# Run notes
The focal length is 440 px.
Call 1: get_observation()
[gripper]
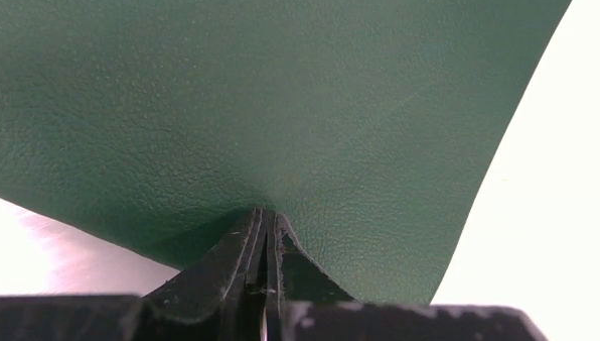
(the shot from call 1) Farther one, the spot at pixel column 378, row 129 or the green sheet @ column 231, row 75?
The spot at pixel column 378, row 129.
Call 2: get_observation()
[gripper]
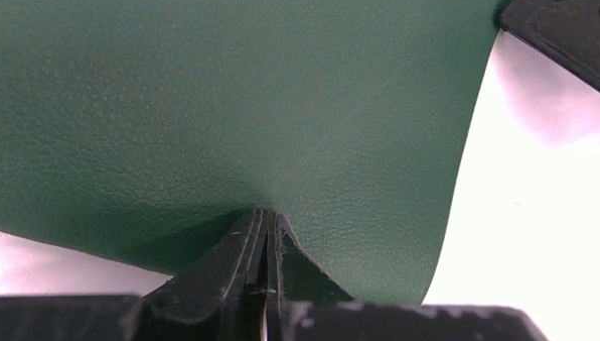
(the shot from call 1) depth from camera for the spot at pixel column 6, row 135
11.8 centimetres.
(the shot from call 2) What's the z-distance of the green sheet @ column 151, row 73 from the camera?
12.8 centimetres.
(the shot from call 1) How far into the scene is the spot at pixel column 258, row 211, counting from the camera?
14.5 centimetres.
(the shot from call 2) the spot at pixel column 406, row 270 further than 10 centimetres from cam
Yes.
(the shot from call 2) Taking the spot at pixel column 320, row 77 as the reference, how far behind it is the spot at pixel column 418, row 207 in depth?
3.0 centimetres.
